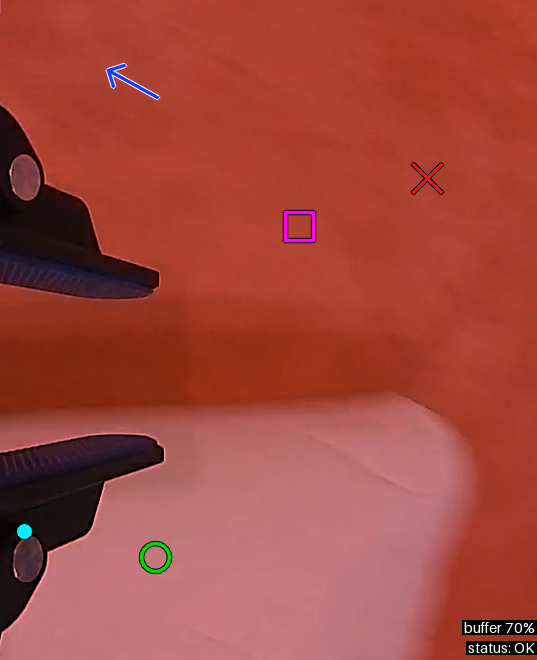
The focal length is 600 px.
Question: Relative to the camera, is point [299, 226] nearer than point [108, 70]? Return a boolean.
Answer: False

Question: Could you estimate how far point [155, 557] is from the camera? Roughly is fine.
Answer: 213 millimetres.

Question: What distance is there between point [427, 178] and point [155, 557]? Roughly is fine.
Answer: 280 millimetres.

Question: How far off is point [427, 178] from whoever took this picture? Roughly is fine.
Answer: 368 millimetres.

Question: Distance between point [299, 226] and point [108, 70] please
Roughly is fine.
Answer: 132 millimetres.

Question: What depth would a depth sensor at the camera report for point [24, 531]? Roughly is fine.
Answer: 83 millimetres.

